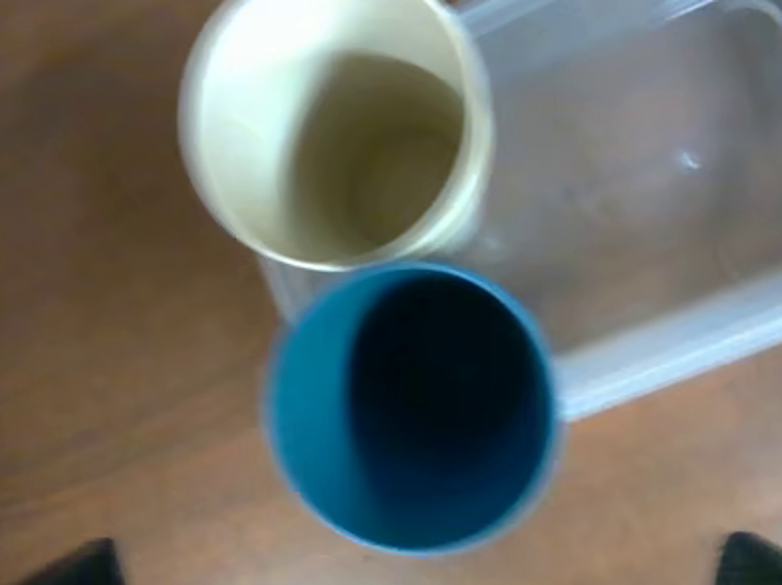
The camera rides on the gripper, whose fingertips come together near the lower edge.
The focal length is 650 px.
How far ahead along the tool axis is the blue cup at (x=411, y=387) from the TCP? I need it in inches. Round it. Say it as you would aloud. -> ten inches
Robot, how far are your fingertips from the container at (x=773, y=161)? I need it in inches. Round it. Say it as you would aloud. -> fourteen inches
